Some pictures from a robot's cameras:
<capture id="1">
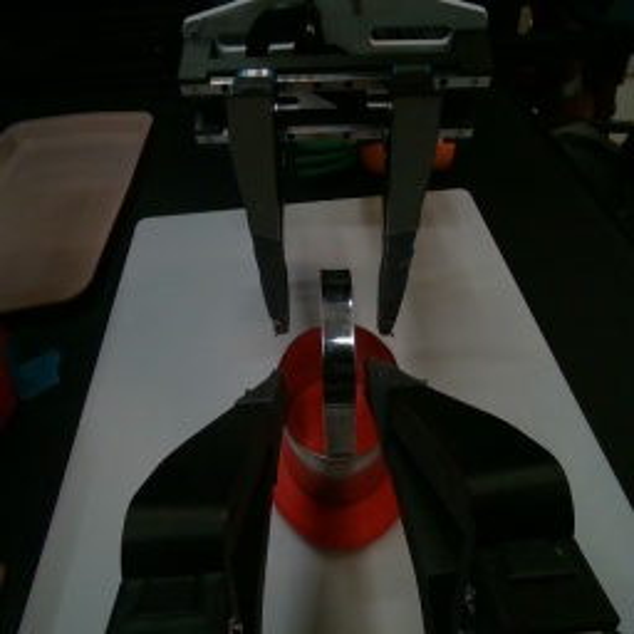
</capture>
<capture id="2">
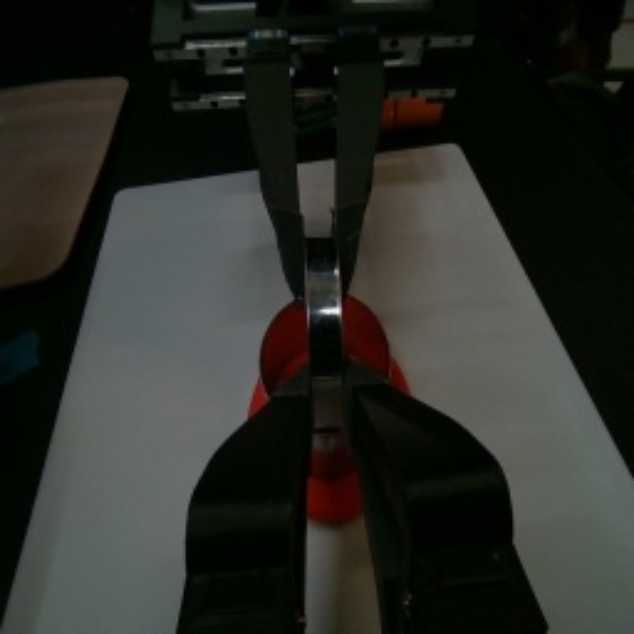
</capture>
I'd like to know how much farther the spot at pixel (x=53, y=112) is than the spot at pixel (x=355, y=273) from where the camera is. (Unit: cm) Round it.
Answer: By about 11 cm.
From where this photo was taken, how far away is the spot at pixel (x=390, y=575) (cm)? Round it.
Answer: The spot at pixel (x=390, y=575) sits about 10 cm away.
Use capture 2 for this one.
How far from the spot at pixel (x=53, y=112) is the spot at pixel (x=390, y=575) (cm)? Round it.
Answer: Around 41 cm, point to point.
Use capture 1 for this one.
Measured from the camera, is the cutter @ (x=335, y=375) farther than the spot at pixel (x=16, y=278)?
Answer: no
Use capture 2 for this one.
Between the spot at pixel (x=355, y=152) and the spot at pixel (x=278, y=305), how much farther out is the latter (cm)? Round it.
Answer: About 6 cm further away.
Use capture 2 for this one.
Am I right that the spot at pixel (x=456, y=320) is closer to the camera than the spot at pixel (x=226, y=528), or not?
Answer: no
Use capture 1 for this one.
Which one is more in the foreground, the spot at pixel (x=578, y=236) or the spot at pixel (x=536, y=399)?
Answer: The nearer one is the spot at pixel (x=536, y=399).
